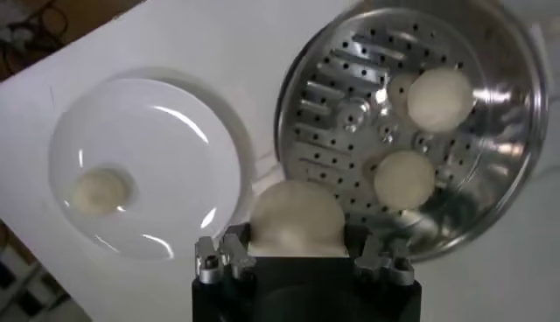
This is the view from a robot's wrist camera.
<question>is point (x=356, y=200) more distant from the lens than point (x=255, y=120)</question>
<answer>No.</answer>
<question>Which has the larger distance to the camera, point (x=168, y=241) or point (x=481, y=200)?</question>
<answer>Point (x=168, y=241).</answer>
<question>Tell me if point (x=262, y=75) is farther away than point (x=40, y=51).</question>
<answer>No.</answer>
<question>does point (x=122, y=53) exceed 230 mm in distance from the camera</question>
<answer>Yes.</answer>
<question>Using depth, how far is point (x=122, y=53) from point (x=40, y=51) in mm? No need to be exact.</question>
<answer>1014 mm.</answer>
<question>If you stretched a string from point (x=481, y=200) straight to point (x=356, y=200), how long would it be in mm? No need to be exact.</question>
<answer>151 mm.</answer>
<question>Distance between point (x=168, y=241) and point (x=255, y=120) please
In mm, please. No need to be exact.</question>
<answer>273 mm.</answer>
